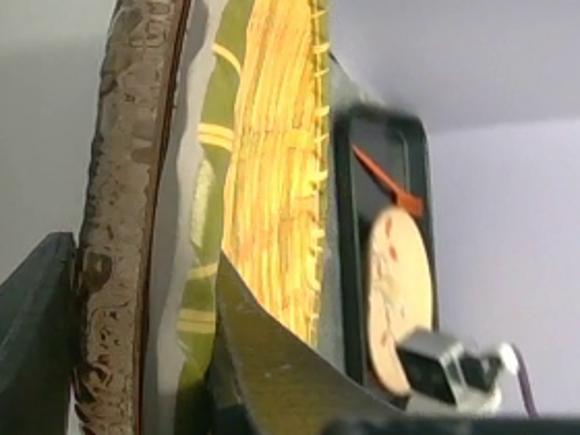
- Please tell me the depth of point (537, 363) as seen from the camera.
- Along the camera's viewing axis, point (537, 363) is 101.3 cm out.
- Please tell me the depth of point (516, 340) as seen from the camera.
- Along the camera's viewing axis, point (516, 340) is 102.5 cm out.
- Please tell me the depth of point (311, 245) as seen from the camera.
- Along the camera's viewing axis, point (311, 245) is 26.3 cm out.
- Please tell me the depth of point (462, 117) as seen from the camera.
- Along the camera's viewing axis, point (462, 117) is 104.5 cm out.
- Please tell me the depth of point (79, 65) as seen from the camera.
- Along the camera's viewing axis, point (79, 65) is 28.6 cm out.
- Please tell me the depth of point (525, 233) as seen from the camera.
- Along the camera's viewing axis, point (525, 233) is 103.8 cm out.
